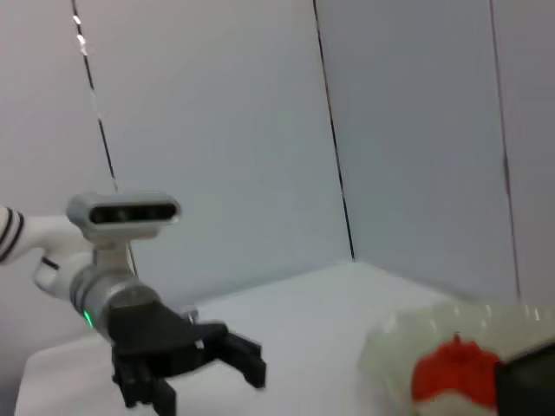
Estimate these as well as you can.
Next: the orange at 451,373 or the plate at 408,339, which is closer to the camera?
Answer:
The orange
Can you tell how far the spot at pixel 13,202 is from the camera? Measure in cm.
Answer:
82.0 centimetres
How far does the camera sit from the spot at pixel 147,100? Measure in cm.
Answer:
86.1 centimetres
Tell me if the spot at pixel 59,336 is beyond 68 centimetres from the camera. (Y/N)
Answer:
Y
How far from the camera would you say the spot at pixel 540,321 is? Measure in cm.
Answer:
55.2 centimetres
